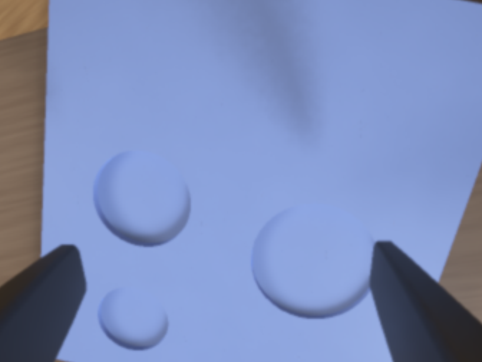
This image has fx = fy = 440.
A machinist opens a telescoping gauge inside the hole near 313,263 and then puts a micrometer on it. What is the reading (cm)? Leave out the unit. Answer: 5
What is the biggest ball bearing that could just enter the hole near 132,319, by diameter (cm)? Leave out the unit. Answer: 3
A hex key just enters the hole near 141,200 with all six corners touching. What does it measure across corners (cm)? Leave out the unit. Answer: 4
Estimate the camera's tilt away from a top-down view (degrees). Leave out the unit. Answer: 18
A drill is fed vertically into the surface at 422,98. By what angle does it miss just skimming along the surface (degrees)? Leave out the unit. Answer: 90
